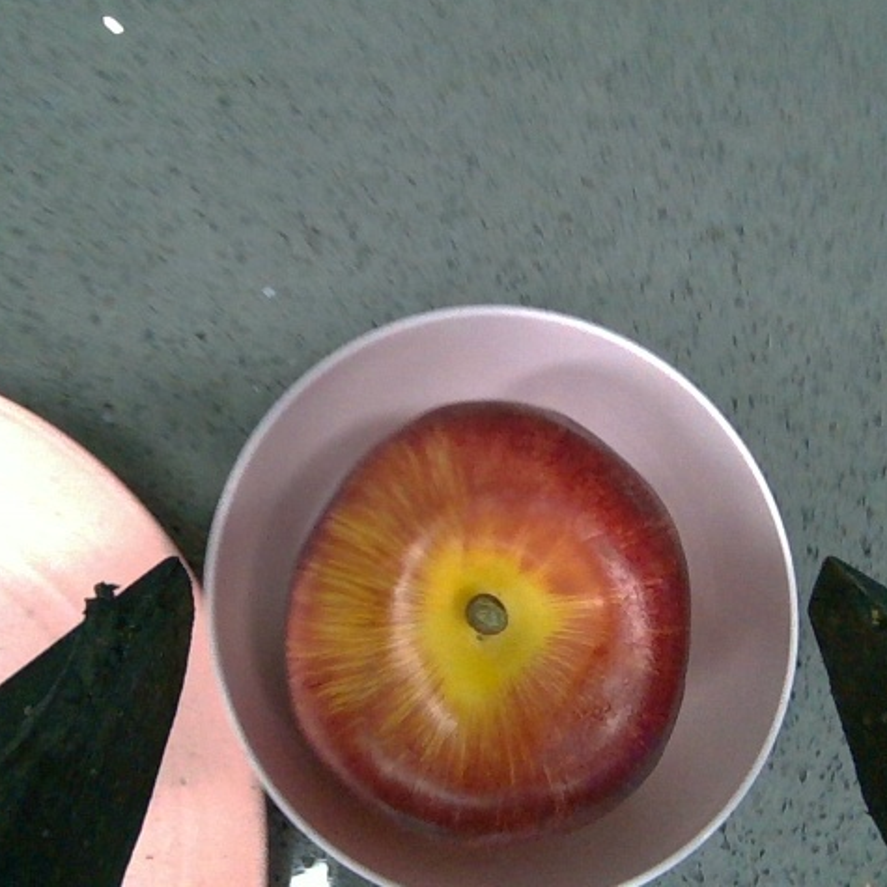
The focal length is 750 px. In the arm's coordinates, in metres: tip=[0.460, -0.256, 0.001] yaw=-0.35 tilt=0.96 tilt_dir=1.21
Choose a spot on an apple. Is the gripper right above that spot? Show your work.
Apple: pixel (486, 617)
Going straight down, the gripper lands at: (479, 618)
Error right in the image ≈ 0.001 m
Error up in the image ≈ 0.000 m
Image right, in the arm's axes = (cos(yaw), sin(yaw)) = (cos(-0.35), sin(-0.35)) = (0.939, -0.343)
Image up, in the arm's axes = (-sin(yaw), cos(yaw)) = (0.343, 0.939)
Move = error right × image right + error up × image up = 0.001 × (0.939, -0.343) + 0.000 × (0.343, 0.939) = (0.001, 0.000) m
New position = tip + move = (0.460, -0.256) + (0.001, 0.000) = (0.461, -0.256) m
Length of the move = √(0.001² + 0.000²) = 0.001 m
Lined up (within 0.02 m)? 0.001 < 0.02, so yes
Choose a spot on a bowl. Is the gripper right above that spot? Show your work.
Bowl: pixel (704, 495)
Going straight down, the gripper lands at: (479, 618)
Error right in the image ≈ 0.053 m
Error up in the image ≈ 0.034 m
Image right, in the arm's axes = (cos(yaw), sin(yaw)) = (cos(-0.35), sin(-0.35)) = (0.939, -0.343)
Image up, in the arm's axes = (-sin(yaw), cos(yaw)) = (0.343, 0.939)
Move = error right × image right + error up × image up = 0.053 × (0.939, -0.343) + 0.034 × (0.343, 0.939) = (0.061, 0.014) m
New position = tip + move = (0.460, -0.256) + (0.061, 0.014) = (0.521, -0.242) m
Length of the move = √(0.061² + 0.014²) = 0.063 m
Lined up (within 0.02 m)? 0.063 ≥ 0.02, so no
